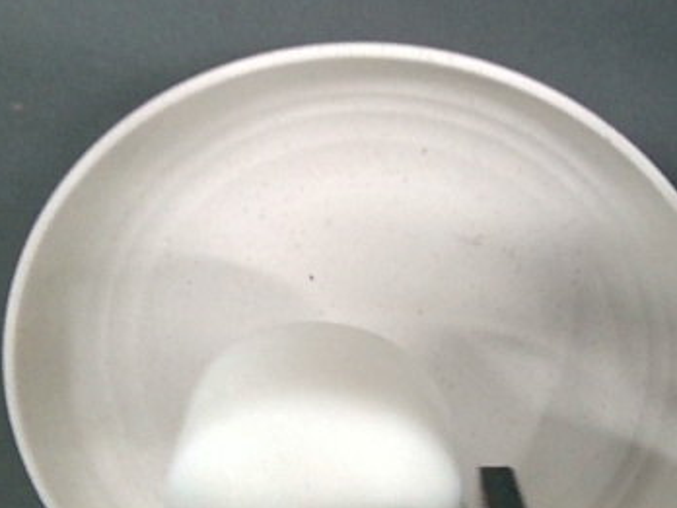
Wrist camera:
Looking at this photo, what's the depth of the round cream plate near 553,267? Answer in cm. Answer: 21.0
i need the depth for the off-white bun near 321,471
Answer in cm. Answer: 13.3
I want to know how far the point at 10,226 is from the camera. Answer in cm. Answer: 23.3
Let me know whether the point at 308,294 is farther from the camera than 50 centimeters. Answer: No.
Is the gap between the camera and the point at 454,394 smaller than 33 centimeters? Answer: Yes.
